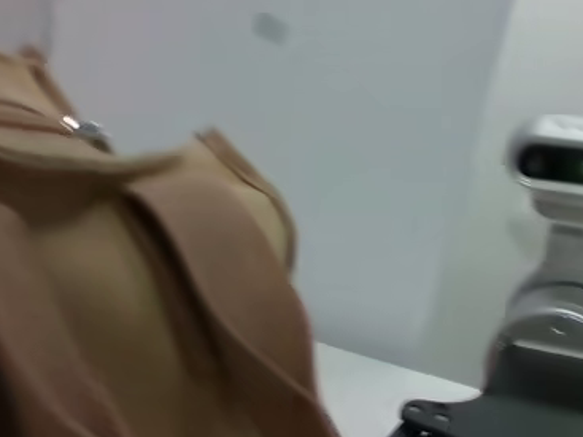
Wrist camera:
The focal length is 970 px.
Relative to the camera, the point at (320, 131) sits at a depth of 33.9 in.
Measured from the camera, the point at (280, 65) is 33.7 in away.
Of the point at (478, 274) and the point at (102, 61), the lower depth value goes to the point at (102, 61).
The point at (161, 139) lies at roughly 34.8 in from the camera.
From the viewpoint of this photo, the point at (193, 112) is 34.5 in away.
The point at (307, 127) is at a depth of 34.0 in.
